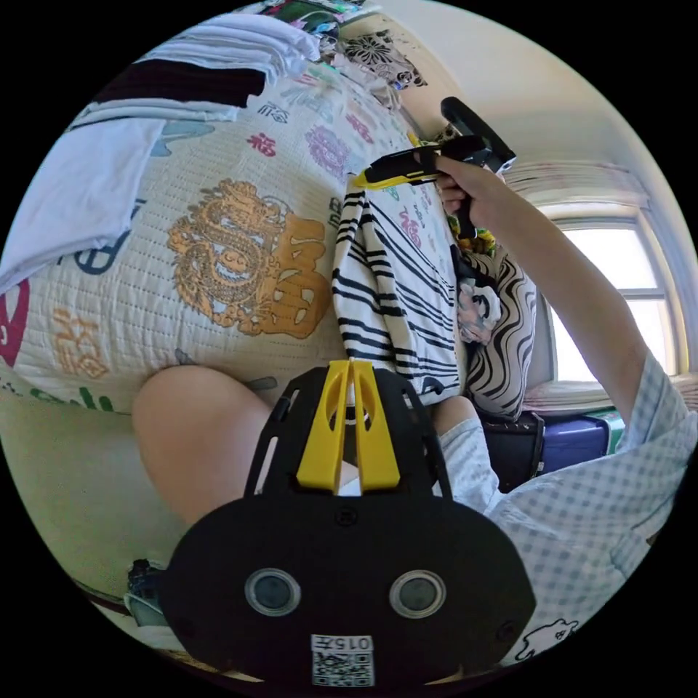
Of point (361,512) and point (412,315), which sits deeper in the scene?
Point (412,315)

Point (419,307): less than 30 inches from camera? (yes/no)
Yes

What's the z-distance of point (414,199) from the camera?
~17.7 inches

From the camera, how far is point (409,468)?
~2.5 inches

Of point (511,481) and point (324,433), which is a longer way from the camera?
Point (511,481)

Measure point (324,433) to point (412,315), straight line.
~12.2 inches

